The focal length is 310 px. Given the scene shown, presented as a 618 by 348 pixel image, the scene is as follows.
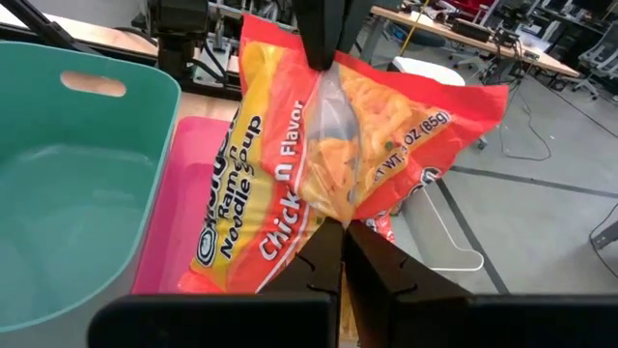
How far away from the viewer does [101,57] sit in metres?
0.320

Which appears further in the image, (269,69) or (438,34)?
(438,34)

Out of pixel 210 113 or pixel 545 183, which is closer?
pixel 210 113

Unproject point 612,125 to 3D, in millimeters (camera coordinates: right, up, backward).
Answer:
(4184, 699, -4265)

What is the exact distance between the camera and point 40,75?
31.6 centimetres

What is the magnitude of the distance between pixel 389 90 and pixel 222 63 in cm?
55.3

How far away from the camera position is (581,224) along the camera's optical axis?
2.245 meters

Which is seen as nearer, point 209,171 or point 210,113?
point 209,171

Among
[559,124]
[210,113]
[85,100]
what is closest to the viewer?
[85,100]

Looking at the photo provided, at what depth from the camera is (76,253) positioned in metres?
0.288

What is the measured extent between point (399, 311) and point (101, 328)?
0.147ft

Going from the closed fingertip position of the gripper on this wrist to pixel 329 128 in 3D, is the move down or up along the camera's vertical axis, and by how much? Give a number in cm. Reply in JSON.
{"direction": "up", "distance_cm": 3.6}

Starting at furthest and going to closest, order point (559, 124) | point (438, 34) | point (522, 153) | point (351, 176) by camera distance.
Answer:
point (559, 124), point (522, 153), point (438, 34), point (351, 176)

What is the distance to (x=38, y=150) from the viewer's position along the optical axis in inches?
13.86

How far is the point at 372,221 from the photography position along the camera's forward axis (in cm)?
10.9

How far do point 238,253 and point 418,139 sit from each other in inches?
3.07

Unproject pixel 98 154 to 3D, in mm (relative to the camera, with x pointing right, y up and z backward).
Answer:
(-258, 26, -377)

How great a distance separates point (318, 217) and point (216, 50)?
0.617 m

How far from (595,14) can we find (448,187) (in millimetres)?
4370

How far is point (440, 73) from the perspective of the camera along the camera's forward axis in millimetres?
1805

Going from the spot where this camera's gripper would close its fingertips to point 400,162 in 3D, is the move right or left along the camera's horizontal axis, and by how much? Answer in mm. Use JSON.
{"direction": "right", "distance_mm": 21}

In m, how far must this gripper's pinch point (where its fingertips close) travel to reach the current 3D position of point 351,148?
0.028

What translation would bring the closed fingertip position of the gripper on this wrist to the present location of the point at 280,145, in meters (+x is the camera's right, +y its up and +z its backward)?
(-0.022, 0.030, -0.005)

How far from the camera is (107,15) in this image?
2280 mm

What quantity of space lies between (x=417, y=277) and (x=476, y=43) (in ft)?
8.122

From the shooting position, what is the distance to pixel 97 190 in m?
0.343

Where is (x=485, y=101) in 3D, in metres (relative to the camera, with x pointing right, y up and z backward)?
(0.064, 0.027, -0.113)
